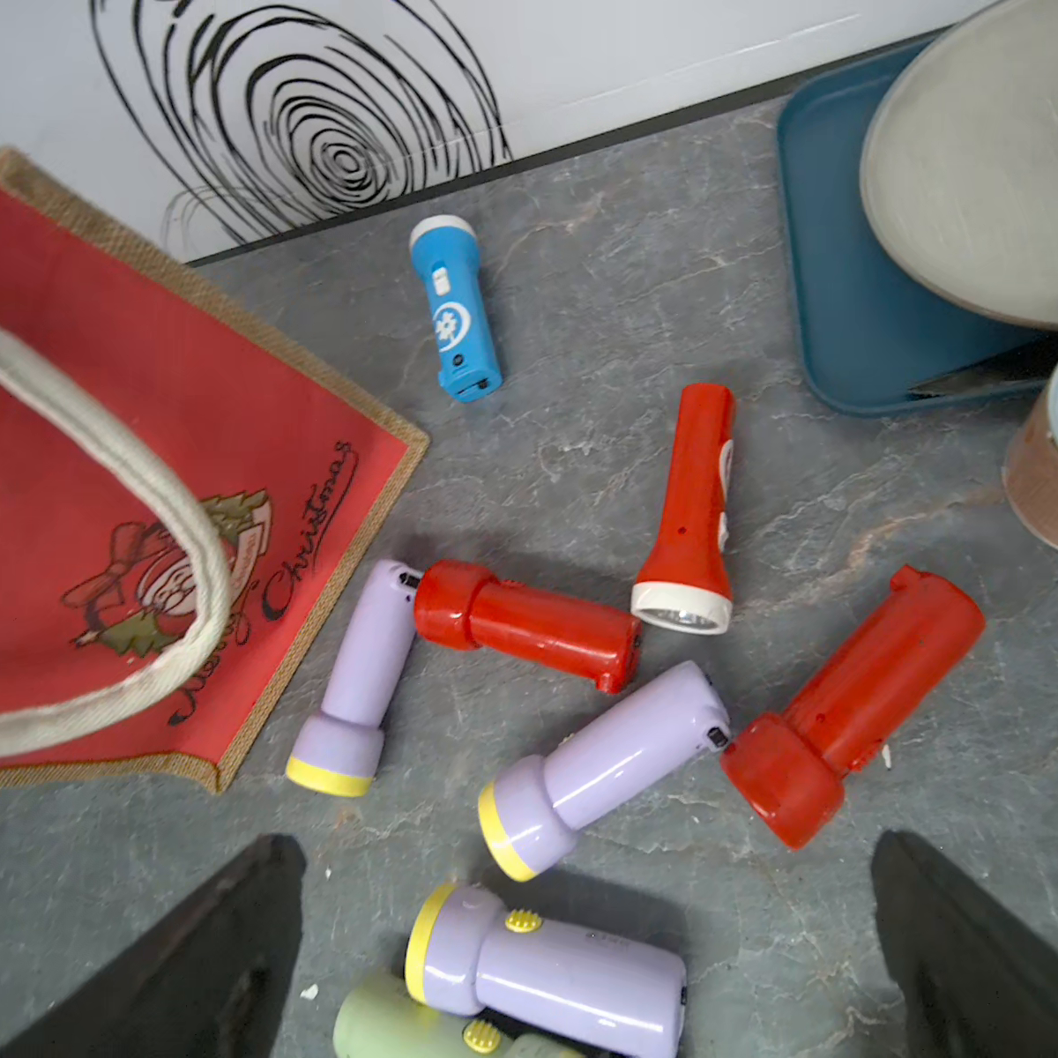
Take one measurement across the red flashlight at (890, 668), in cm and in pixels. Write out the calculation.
True size: about 11.9 cm
Opposite edges: (754, 809), (965, 592)
Apparent size = sqrt((965 - 754)^2 + (809 - 592)^2) = 303 px
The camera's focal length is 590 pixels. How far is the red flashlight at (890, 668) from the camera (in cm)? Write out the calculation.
Distance = focal length * true size / apparent size = 590 * 11.9 / 303 = 23.2 cm
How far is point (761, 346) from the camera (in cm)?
34.2
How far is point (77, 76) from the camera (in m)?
0.467
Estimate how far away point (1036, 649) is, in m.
0.254
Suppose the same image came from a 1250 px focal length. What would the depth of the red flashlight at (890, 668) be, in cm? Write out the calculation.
Distance = focal length * true size / apparent size = 1250 * 11.9 / 303 = 49.1 cm
